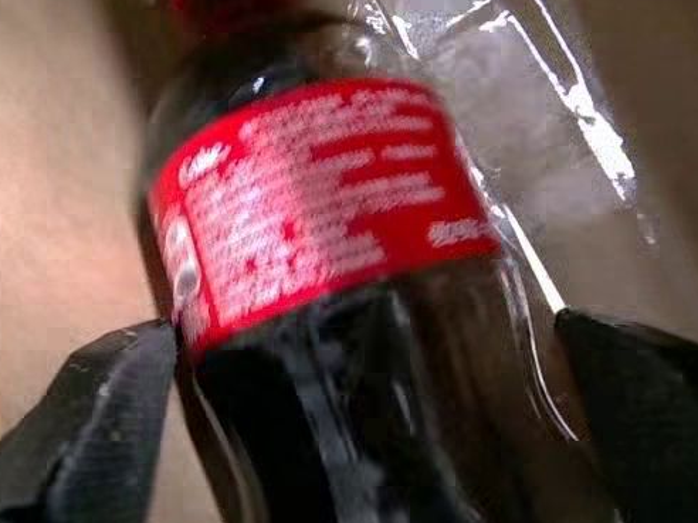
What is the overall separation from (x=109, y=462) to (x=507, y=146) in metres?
0.111

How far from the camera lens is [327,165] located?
0.088 meters

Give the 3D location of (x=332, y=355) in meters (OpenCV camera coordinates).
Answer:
(-0.002, 0.013, 0.077)

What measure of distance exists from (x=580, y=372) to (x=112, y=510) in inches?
2.96

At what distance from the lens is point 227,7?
113 mm

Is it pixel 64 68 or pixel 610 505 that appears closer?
pixel 610 505

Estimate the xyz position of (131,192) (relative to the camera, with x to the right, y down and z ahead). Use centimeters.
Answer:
(-4.7, -1.5, 11.9)

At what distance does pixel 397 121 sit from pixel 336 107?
11 millimetres

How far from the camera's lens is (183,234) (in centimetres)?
9.4

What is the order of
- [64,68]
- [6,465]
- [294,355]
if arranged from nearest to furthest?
[6,465], [294,355], [64,68]

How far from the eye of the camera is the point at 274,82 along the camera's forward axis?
0.312ft

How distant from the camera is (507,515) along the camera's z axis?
0.076 m

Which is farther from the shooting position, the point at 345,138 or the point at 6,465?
the point at 345,138

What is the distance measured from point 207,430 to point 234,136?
5.4cm

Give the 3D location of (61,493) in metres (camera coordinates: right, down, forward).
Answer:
(-0.031, 0.025, 0.058)

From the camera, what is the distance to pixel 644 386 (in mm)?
81

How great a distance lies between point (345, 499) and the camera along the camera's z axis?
0.249ft

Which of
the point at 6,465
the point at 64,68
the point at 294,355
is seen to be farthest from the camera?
the point at 64,68

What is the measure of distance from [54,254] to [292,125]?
5.3cm

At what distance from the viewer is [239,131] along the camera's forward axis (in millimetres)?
91

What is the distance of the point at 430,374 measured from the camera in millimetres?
79
